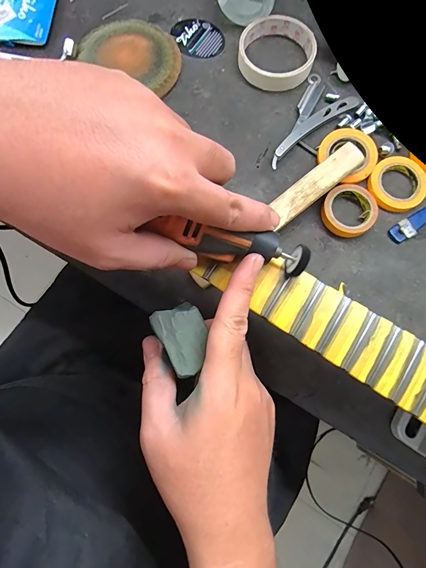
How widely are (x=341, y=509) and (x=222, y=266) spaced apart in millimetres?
1063

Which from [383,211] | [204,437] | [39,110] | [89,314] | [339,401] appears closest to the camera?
[39,110]

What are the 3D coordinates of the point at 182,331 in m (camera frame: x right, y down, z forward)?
(-0.022, 0.033, 0.220)

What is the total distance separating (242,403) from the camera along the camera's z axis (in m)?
0.20

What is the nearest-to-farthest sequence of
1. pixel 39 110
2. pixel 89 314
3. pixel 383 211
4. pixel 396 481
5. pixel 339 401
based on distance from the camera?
pixel 39 110
pixel 339 401
pixel 383 211
pixel 89 314
pixel 396 481

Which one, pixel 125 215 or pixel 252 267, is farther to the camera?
pixel 252 267

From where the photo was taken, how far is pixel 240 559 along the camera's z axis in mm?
193

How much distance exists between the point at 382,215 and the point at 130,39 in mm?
341

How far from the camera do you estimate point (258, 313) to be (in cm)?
23.5

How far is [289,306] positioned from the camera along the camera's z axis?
0.24m

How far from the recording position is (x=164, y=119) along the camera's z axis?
0.510 ft

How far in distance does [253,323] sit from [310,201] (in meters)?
0.13

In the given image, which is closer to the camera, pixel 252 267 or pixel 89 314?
pixel 252 267

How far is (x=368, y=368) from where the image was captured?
229 millimetres

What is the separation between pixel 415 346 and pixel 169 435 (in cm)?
18.9

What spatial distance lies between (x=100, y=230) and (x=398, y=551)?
111.5 cm

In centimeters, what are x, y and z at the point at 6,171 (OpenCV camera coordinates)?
(-9.1, -4.9, 13.7)

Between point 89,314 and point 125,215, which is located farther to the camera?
point 89,314

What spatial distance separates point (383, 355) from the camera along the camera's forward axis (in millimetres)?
230

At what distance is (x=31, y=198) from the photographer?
143 millimetres

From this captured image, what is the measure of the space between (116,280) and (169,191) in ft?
0.59

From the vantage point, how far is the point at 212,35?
0.37 meters

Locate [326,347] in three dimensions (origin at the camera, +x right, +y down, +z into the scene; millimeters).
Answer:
(84, 47, 231)
